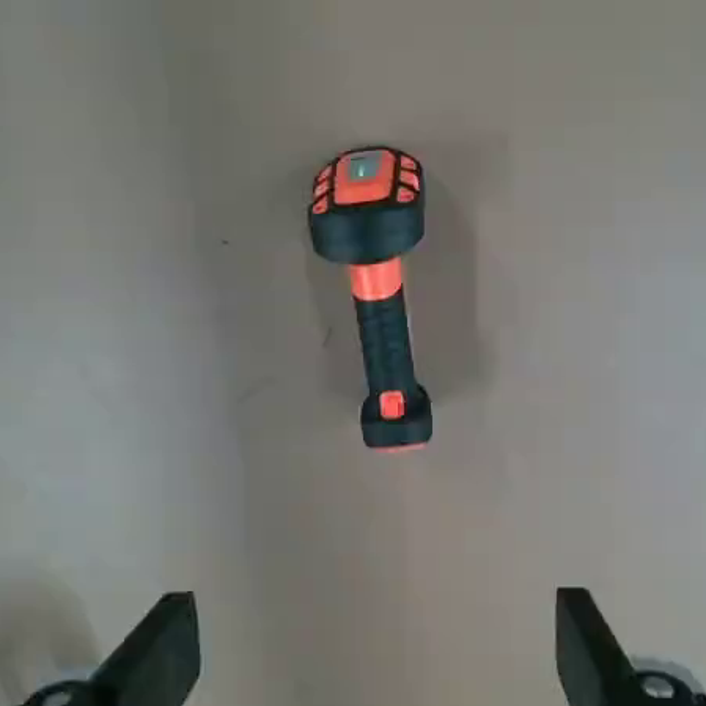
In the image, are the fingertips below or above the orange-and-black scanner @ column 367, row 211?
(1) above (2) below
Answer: 2
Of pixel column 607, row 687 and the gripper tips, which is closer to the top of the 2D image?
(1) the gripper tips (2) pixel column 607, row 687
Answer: 1
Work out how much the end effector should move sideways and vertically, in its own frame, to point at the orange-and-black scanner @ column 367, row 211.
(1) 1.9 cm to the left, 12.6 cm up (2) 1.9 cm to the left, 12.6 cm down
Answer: 1
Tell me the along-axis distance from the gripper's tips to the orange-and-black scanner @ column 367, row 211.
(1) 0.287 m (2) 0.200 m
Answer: 2
